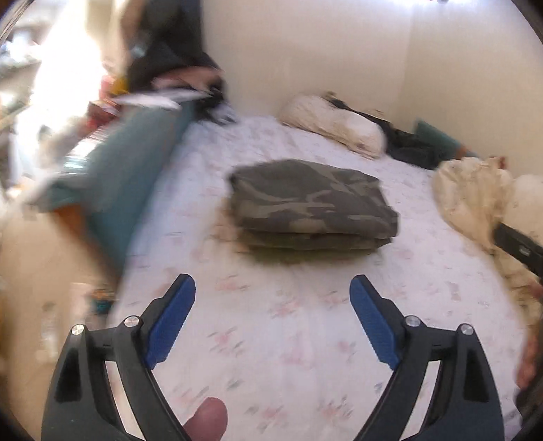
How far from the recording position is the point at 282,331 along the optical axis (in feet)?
0.949

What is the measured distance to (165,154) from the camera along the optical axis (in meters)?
0.526

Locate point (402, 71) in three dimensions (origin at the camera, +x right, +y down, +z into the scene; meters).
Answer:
(1.023, -1.157, 1.142)

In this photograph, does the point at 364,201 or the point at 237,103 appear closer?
the point at 364,201

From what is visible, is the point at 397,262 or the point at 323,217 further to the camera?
the point at 397,262

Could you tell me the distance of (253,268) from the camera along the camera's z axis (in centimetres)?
36.8

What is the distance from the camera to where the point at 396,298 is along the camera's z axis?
34.0cm

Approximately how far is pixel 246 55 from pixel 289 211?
3.954 ft

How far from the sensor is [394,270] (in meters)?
0.393

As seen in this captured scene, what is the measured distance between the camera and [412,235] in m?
0.481

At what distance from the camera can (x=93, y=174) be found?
0.200 metres

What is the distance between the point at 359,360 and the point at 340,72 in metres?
1.546

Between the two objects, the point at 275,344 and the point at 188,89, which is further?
the point at 188,89

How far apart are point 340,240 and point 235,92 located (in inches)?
46.91

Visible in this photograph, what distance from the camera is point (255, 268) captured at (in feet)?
1.213

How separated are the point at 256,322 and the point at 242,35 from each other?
54.95 inches

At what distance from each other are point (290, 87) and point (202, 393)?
147.9 centimetres

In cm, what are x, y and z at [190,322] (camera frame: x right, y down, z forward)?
(-12.0, 15.1, 27.7)

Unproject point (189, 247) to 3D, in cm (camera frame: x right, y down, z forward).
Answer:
(-14.9, 4.9, 36.8)

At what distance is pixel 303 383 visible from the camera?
22.8cm

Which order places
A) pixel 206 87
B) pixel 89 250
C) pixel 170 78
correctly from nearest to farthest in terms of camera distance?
pixel 89 250 < pixel 170 78 < pixel 206 87

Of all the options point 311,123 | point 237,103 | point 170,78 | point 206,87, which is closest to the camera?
point 170,78

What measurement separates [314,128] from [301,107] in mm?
171
